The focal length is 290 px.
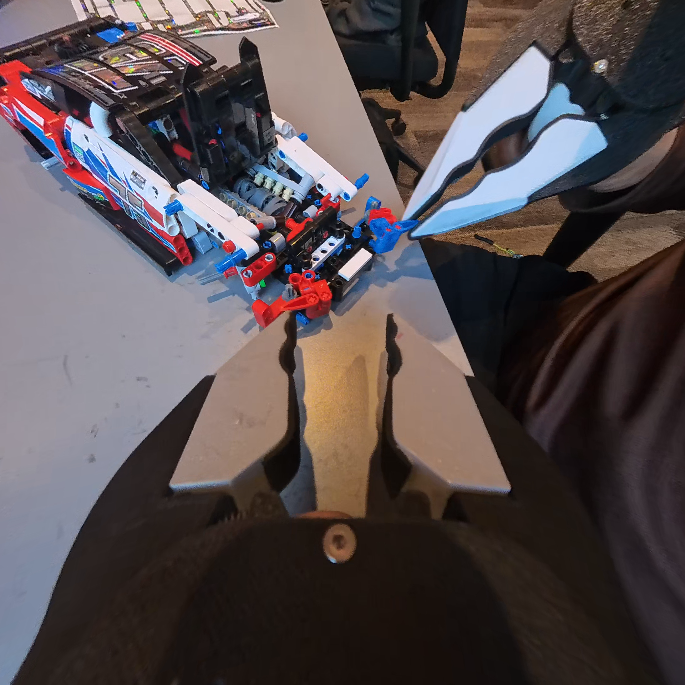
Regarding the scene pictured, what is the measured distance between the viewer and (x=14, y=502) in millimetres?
132

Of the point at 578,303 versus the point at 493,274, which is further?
the point at 493,274

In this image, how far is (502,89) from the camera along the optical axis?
15.2 centimetres

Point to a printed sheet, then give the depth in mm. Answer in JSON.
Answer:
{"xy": [178, 15], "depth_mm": 332}

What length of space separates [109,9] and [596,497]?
24.92 inches

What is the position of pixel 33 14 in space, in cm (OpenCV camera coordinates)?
(-33.2, -35.3, 30.9)

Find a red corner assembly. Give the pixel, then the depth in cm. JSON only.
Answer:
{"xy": [296, 300], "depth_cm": 15.9}

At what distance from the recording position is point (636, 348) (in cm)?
16.4

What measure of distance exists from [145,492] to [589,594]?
84 mm

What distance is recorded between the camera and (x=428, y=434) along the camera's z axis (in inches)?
2.90

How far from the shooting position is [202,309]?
18.2 centimetres

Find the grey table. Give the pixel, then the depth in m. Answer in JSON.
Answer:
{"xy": [92, 370], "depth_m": 0.160}

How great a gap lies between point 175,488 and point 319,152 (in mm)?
278

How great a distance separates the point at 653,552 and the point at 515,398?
10.2cm

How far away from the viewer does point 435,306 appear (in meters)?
0.197

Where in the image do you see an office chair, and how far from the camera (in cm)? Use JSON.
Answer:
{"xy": [400, 55], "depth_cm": 77.3}

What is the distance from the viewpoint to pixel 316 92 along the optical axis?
292mm

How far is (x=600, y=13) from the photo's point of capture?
0.134 meters

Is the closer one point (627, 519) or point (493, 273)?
point (627, 519)

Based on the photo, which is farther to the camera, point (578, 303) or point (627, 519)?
point (578, 303)

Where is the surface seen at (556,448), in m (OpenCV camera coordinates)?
(0.132, 0.066, 0.178)
